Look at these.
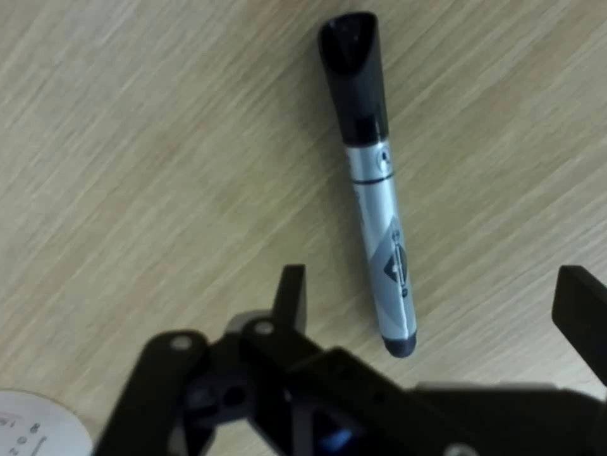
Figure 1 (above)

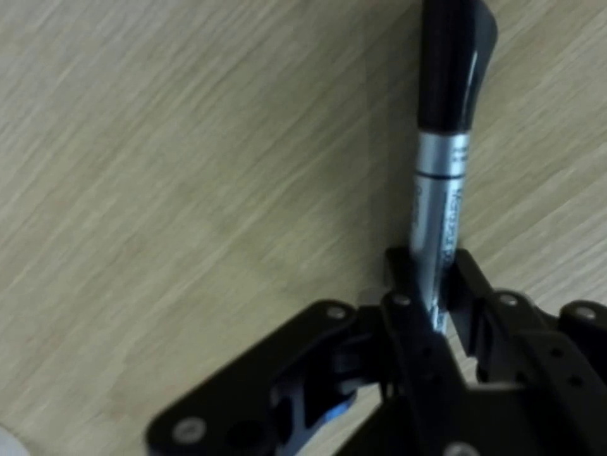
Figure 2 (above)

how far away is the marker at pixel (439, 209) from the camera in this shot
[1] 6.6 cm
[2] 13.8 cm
2
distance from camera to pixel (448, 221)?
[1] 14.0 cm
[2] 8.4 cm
1
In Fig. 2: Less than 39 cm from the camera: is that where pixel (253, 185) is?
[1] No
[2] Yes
2
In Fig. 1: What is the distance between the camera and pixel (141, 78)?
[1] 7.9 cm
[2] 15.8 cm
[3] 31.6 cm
2
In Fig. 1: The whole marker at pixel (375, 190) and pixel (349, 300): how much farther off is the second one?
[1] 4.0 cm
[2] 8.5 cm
1
